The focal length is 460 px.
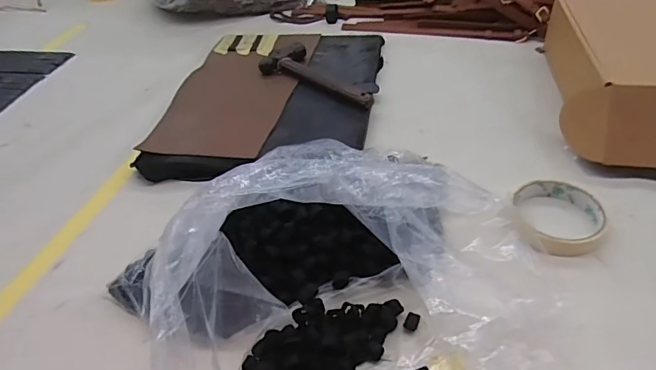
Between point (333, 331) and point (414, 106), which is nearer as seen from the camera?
point (333, 331)

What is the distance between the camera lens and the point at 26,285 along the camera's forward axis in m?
0.431

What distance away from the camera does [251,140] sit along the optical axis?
22.84 inches

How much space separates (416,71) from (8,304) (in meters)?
0.577

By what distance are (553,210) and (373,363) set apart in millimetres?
252

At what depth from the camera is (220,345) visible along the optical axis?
359 millimetres

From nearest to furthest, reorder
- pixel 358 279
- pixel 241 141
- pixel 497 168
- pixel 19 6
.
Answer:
pixel 358 279, pixel 497 168, pixel 241 141, pixel 19 6

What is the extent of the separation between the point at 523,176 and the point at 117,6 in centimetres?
87.6

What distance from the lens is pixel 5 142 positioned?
2.041 feet

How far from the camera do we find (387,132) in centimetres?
59.9

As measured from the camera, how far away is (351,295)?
15.65 inches

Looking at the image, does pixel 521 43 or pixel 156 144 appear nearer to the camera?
pixel 156 144

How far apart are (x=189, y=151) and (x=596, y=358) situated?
1.491 feet

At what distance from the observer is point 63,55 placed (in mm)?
822

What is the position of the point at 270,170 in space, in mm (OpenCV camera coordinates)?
(-34, -9, 279)

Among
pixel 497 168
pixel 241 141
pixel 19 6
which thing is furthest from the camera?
pixel 19 6

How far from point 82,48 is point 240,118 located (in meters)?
0.415

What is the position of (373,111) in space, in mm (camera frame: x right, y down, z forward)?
(62, -100, 635)

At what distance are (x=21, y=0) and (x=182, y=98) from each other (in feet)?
2.418

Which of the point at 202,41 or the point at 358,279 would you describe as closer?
the point at 358,279

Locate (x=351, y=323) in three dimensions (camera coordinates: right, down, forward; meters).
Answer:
(0.018, 0.107, 0.360)

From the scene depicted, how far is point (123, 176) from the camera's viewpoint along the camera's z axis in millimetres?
542

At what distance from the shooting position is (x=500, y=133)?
0.571m
